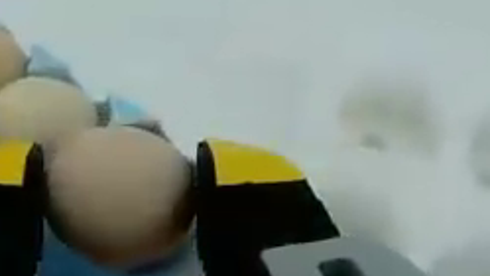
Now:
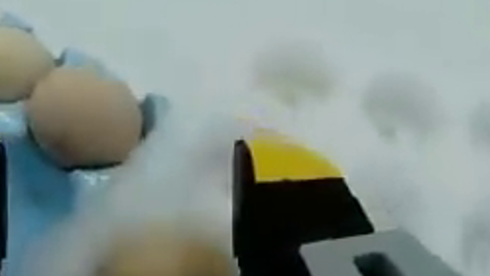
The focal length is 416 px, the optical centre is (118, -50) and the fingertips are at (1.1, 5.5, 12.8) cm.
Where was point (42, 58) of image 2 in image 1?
[80, 107]
